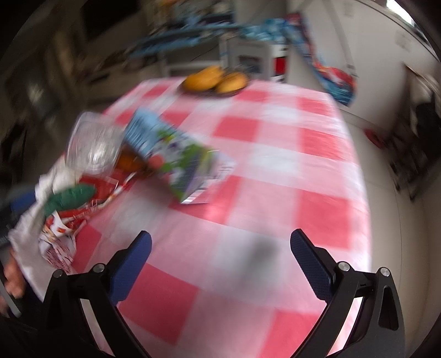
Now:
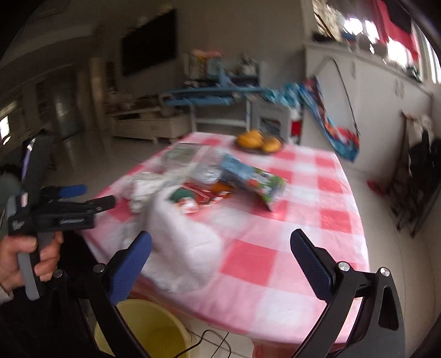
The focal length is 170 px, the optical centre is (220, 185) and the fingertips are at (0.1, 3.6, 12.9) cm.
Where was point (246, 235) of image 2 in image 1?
[155, 252]
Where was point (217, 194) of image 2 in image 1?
[123, 181]
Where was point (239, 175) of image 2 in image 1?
[141, 149]
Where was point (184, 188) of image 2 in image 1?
[79, 183]
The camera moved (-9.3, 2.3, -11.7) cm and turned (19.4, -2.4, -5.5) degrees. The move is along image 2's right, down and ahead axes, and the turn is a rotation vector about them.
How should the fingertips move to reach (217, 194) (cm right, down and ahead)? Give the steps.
Same point in image 1: (123, 181)
Lens distortion: large, but it has little effect on this depth
Without the rotation = (123, 181) rotated by (-19.4, 2.4, 5.5) degrees = (127, 230)
Disparity in x = 127 − 217 = -90 px
Pixels from centre = 127 − 220 = -93 px
Depth = (focal length × move right − pixels from centre × move ahead) / disparity = (170 × (-9.3) − (-93) × (-11.7)) / (-90) = (-1581 − 1088.1) / (-90) = -2669.1 / (-90) = 29.7 cm
Right of the camera = (x − centre x) × depth / focal length = (217 − 220) × 29.7 / 170 = -0.5 cm
Down from the camera = (y − centre y) × depth / focal length = (194 − 185) × 29.7 / 170 = 1.6 cm
From the fingertips = (right, down, depth) − fingertips = (-0.5, 1.6, 29.7) − (0.1, 3.6, 12.9) = (-0.6, -2.0, 16.8) cm
Would closing now pinch that exact spot? no
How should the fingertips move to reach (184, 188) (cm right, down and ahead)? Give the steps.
Same point in image 1: (79, 183)
Lens distortion: too large to triangulate
Estimated depth ≈ 27.8 cm
Right of the camera = (x − centre x) × depth / focal length = (184 − 220) × 27.8 / 170 = -5.9 cm
Down from the camera = (y − centre y) × depth / focal length = (188 − 185) × 27.8 / 170 = 0.5 cm
From the fingertips = (right, down, depth) − fingertips = (-5.9, 0.5, 27.8) − (0.1, 3.6, 12.9) = (-6.0, -3.1, 14.9) cm
Would closing now pinch that exact spot? no
